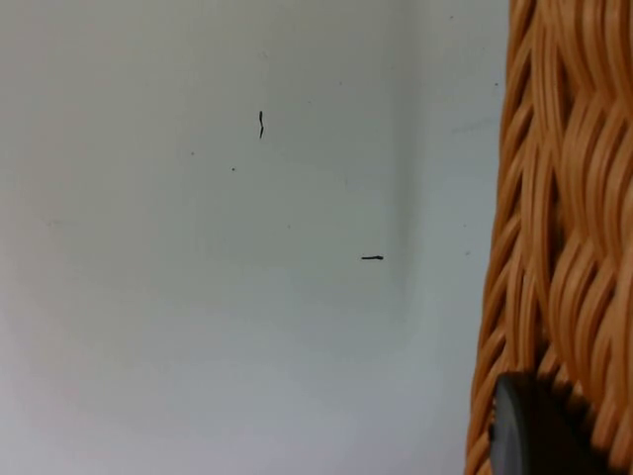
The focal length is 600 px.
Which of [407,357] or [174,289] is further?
[407,357]

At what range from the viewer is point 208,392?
12.92 inches

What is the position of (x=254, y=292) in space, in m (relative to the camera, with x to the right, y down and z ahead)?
(-0.036, 0.024, 0.328)

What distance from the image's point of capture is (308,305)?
343mm

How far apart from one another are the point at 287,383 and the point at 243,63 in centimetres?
17.6

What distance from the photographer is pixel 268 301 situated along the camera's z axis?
0.332m

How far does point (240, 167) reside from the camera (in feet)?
1.024

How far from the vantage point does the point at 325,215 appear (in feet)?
1.106

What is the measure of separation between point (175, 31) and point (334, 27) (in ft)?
0.272

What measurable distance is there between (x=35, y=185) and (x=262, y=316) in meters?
0.130

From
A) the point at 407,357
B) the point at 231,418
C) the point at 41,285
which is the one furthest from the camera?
the point at 407,357

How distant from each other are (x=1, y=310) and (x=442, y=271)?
0.242 m

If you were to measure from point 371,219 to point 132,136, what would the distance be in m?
0.138

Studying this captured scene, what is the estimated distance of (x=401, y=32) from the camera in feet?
1.097

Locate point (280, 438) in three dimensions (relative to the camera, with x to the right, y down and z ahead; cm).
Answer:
(-2.3, 11.0, 35.2)

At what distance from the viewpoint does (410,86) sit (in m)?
0.343

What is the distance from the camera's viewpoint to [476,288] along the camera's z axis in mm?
390

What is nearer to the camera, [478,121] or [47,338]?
[47,338]

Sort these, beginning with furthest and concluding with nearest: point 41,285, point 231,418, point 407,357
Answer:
point 407,357
point 231,418
point 41,285

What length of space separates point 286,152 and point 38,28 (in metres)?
0.126

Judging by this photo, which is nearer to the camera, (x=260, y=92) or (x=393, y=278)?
(x=260, y=92)

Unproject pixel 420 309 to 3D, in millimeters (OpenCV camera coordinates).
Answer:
(62, 37, 375)

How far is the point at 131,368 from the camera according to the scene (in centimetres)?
30.9
